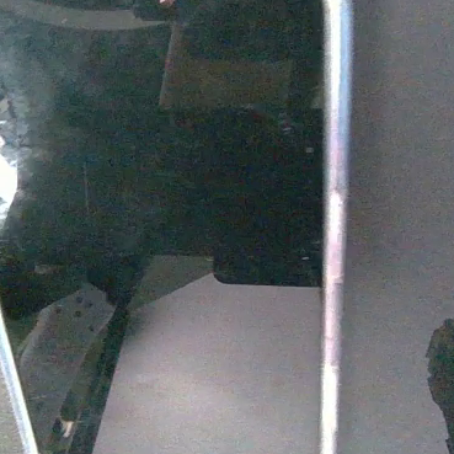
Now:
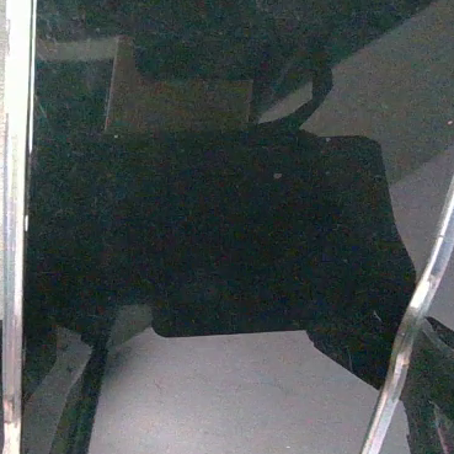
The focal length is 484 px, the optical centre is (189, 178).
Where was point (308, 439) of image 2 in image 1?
out of view
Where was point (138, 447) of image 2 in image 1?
out of view
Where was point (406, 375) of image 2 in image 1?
on the gripper
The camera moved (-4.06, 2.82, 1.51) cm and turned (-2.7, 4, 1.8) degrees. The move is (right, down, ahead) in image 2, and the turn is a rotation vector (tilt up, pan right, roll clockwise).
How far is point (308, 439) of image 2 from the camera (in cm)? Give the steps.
In image 1: out of view, so can't triangulate
Depth by eye ≈ 12.3 cm
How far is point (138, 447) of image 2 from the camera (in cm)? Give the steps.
In image 1: out of view, so can't triangulate
Depth by eye ≈ 12.1 cm
